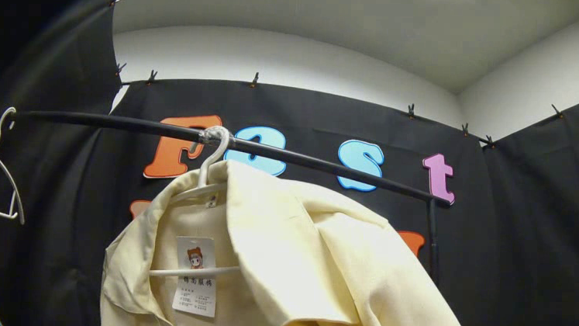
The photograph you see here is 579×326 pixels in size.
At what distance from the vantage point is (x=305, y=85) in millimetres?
1887

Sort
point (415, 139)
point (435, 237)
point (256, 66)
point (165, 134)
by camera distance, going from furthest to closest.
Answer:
1. point (256, 66)
2. point (415, 139)
3. point (435, 237)
4. point (165, 134)

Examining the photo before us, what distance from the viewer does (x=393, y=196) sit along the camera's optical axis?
95.6cm

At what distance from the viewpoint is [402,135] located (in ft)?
3.704

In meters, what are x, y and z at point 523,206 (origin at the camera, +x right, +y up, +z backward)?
(1.220, -0.177, -0.858)

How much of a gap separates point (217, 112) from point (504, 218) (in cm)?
157.3

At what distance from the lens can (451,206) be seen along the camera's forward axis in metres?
0.978

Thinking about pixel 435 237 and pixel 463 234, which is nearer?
pixel 435 237

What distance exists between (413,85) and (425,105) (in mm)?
287

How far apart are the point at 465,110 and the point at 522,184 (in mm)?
1574

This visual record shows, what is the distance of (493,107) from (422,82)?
31.80 inches

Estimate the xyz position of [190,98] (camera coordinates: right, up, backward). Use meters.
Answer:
(-0.469, 0.364, -1.079)

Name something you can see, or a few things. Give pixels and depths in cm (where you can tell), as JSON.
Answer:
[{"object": "shirt", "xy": [265, 279]}, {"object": "rail", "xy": [311, 161], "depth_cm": 35.9}]

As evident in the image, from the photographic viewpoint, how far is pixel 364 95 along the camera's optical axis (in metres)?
1.989

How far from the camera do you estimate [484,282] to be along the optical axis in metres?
0.794

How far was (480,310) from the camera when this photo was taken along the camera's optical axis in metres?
0.714

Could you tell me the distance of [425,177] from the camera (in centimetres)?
102.8

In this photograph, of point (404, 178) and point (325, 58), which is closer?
point (404, 178)
